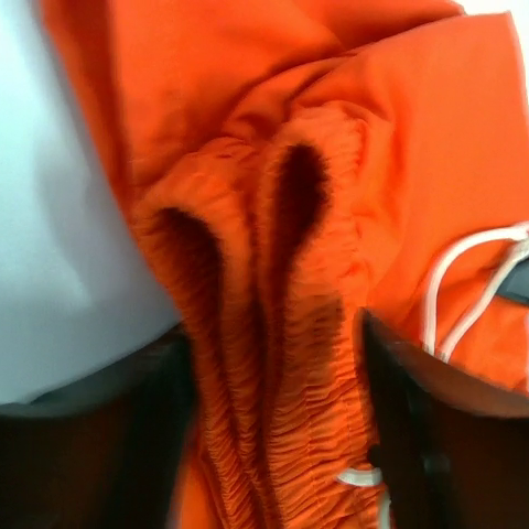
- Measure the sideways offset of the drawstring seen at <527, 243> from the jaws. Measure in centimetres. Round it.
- 15 centimeters right.
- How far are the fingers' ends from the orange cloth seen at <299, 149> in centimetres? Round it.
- ~6 centimeters.
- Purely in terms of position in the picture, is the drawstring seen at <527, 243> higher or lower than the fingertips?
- Higher.
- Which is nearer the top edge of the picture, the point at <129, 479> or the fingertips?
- The fingertips.
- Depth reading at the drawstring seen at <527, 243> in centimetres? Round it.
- ~25 centimeters.
